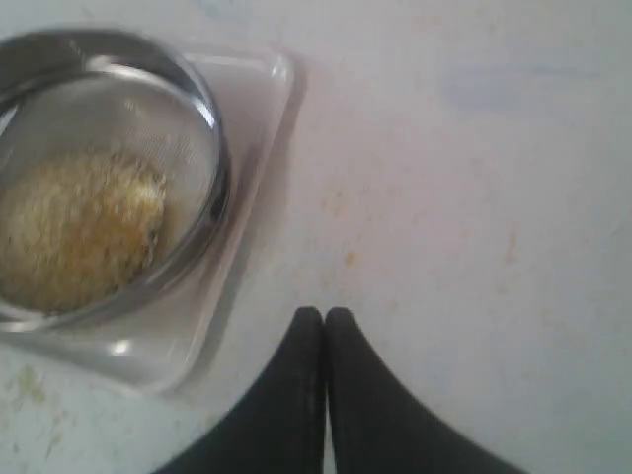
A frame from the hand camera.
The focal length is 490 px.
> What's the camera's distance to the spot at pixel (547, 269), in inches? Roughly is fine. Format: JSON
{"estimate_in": 11}
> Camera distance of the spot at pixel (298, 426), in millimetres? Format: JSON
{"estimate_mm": 70}
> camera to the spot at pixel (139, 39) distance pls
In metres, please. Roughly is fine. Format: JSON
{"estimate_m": 0.30}
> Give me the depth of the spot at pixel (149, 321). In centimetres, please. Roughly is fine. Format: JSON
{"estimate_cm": 29}
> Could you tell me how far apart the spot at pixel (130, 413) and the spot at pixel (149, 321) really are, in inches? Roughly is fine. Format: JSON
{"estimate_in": 2}
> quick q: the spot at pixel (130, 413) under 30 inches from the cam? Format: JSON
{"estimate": true}
